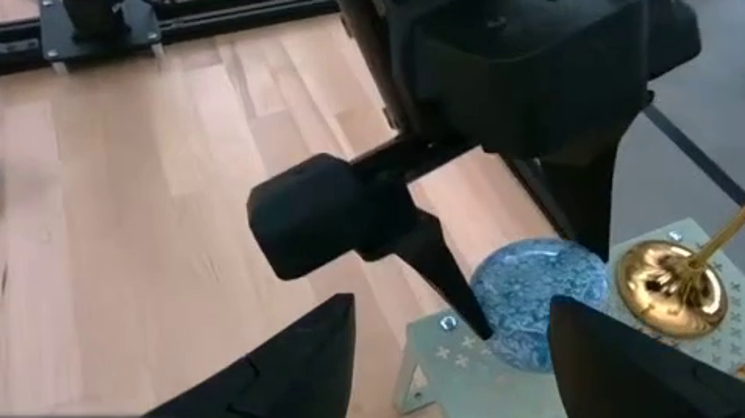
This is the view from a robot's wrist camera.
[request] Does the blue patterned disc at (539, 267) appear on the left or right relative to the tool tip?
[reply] Right.
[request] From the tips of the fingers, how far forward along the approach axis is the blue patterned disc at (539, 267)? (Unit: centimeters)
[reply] Roughly 10.9 cm.
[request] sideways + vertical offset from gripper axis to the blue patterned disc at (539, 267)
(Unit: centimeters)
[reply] Right by 4.7 cm, then down by 3.8 cm.
